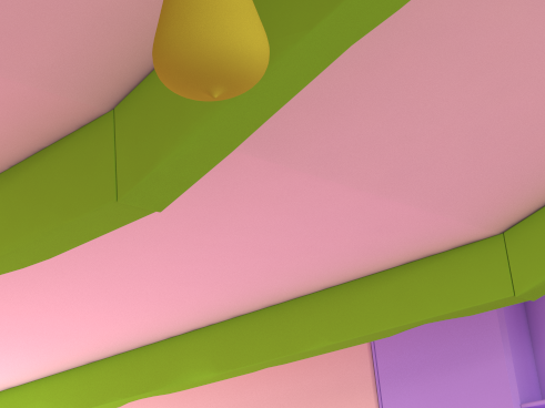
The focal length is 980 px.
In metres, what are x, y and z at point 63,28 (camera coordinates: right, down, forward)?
(-0.50, -0.42, 2.35)

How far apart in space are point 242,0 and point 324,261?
3456 mm

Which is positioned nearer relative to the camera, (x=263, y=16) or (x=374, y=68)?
(x=263, y=16)

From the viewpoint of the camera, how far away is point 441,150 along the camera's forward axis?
338 cm

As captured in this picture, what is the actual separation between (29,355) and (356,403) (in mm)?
1840

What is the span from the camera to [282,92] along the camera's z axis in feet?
7.75

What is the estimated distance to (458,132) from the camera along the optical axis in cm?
331

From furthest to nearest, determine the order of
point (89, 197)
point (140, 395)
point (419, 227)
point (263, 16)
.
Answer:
point (140, 395) > point (419, 227) > point (89, 197) > point (263, 16)

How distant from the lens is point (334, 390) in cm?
557

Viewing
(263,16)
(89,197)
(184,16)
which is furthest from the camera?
(89,197)

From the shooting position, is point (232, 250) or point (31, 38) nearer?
point (31, 38)

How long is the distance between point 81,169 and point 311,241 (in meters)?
1.45

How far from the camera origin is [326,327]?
4645 millimetres

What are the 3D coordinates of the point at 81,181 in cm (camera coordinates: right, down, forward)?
(-53, -6, 270)

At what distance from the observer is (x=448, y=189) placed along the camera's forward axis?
3.64m

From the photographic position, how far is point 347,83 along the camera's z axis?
2886 millimetres

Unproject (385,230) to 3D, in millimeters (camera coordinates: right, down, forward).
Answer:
(448, 103, 3914)

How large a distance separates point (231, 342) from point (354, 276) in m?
0.87

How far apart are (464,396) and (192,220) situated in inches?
81.4

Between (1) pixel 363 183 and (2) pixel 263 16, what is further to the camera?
(1) pixel 363 183

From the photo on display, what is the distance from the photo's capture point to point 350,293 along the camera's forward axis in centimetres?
459

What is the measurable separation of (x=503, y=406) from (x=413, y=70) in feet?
8.00

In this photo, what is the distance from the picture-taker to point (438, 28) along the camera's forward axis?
2780mm
